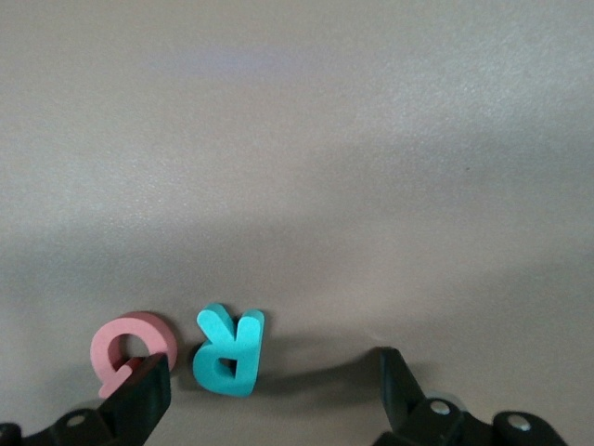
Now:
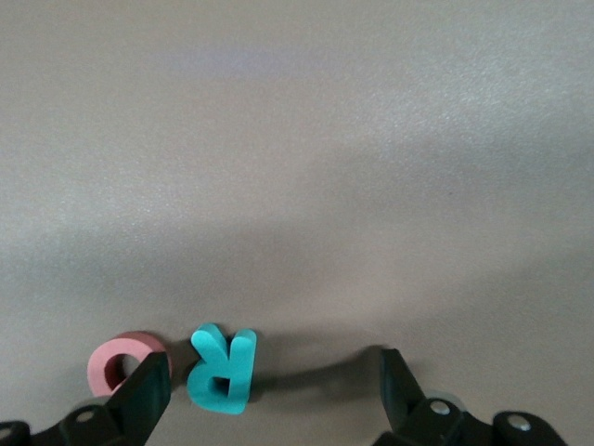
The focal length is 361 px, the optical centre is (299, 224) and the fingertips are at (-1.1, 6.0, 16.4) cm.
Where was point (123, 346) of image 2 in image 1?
[127, 325]
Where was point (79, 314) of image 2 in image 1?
[82, 294]
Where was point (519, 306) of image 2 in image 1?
[527, 302]
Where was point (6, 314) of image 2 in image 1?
[6, 294]
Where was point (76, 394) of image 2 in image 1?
[79, 375]
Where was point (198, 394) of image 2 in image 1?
[204, 375]
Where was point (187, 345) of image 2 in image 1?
[193, 324]
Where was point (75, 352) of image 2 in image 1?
[78, 332]
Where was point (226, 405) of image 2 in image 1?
[233, 387]
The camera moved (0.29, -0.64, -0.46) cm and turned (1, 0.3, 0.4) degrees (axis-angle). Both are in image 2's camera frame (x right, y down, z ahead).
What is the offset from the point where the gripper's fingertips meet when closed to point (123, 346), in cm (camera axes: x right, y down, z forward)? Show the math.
In image 1: (127, 325)
Lens distortion: small
Without the rotation = (127, 325) rotated by (-1, -0.3, -0.4) degrees = (125, 333)
Parallax in y = 333 - 346 = -13 px
Pixels from centre = 333 - 224 = 109 px
Depth = (focal length · move down - pixels from centre · move ahead) / parallax = (361 · (-0.64) - 109 · (-0.46)) / (-13) = (-231.04 - (-50.14)) / (-13) = -180.9 / (-13) = 13.9 cm
Right of the camera = (x - centre x) · depth / focal length = (123 - 299) · 13.9 / 361 = -6.8 cm
Down from the camera = (y - centre y) · depth / focal length = (346 - 224) · 13.9 / 361 = 4.7 cm
Offset = (right, down, depth) - fingertips = (-6.8, 4.7, 13.9) - (-1.1, 6.0, 16.4) = (-5.7, -1.3, -2.5) cm
Between the fingers? no
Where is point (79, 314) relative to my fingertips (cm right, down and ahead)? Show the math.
In image 1: (82, 294)
Lens distortion: small
Without the rotation = (82, 294) rotated by (-1, -0.3, -0.4) degrees = (79, 302)
Parallax in y = 302 - 314 = -12 px
Pixels from centre = 302 - 224 = 78 px
Depth = (focal length · move down - pixels from centre · move ahead) / parallax = (361 · (-0.64) - 78 · (-0.46)) / (-12) = (-231.04 - (-35.88)) / (-12) = -195.16 / (-12) = 16.3 cm
Right of the camera = (x - centre x) · depth / focal length = (79 - 299) · 16.3 / 361 = -9.9 cm
Down from the camera = (y - centre y) · depth / focal length = (314 - 224) · 16.3 / 361 = 4.1 cm
Offset = (right, down, depth) - fingertips = (-9.9, 4.1, 16.3) - (-1.1, 6.0, 16.4) = (-8.8, -1.9, -0.1) cm
Between the fingers? no
